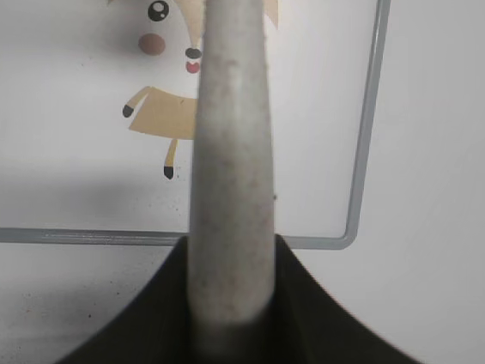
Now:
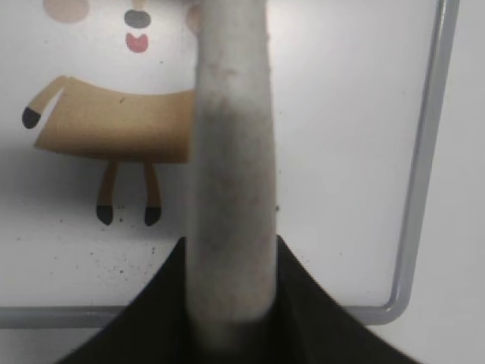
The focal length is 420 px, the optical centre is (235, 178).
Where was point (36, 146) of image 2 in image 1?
[129, 128]
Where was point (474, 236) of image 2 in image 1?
[397, 193]
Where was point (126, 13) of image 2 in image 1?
[187, 49]
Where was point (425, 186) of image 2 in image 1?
[365, 159]
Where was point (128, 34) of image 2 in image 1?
[187, 62]
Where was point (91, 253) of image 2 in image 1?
[158, 197]
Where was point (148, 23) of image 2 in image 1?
[200, 56]
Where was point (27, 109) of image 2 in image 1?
[126, 106]
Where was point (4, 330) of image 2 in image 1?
[98, 249]
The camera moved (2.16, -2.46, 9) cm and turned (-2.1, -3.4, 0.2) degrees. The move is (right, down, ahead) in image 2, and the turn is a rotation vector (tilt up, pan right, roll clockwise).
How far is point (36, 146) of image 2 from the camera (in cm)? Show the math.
Same point in image 1: (129, 128)
Lens distortion: small
With the camera's turn undone = (129, 128) rotated by (2.1, 3.4, -0.2) degrees = (154, 113)
Shift in x = 154 - 36 = 118 px
Pixels from centre = 154 - 235 = -81 px
Depth = (focal length · move right - pixels from centre · move ahead) / shift = (420 · 2.16 - (-81) · 9) / 118 = (907.2 - (-729)) / 118 = 1636.2 / 118 = 13.9 cm
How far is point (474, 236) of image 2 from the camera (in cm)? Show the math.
Same point in image 1: (397, 193)
Lens distortion: small
With the camera's turn undone = (397, 193) rotated by (2.1, 3.4, -0.2) degrees = (426, 177)
Shift in y = 177 - 236 = -59 px
Pixels from centre = 177 - 178 = -1 px
Depth = (focal length · move down - pixels from centre · move ahead) / shift = (420 · (-2.46) - (-1) · 9) / (-59) = (-1033.2 - (-9)) / (-59) = -1024.2 / (-59) = 17.4 cm
